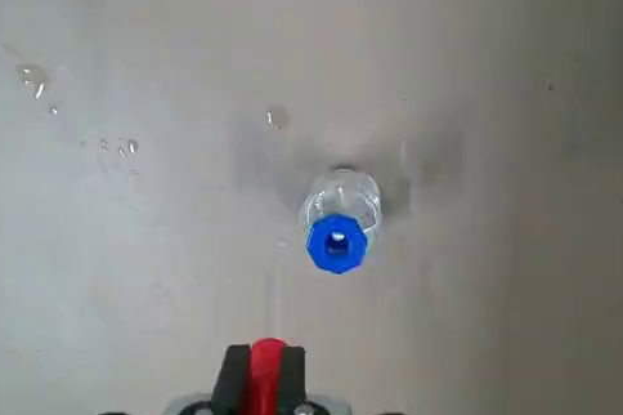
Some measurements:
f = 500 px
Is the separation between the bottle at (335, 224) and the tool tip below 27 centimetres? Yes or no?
Yes.
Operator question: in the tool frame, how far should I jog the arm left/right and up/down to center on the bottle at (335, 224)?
3.2 centimetres to the right, then 2.1 centimetres up.
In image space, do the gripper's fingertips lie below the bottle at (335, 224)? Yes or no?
Yes.
